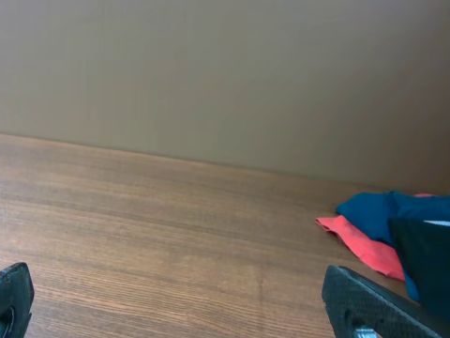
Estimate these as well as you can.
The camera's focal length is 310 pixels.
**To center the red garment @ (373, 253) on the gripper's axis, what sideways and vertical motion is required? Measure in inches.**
9.8 to the right, 7.8 down

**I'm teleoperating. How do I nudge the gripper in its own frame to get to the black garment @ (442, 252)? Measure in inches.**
11.6 to the right, 6.3 down, 8.1 forward

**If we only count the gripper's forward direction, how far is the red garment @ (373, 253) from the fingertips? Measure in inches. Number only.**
9.7

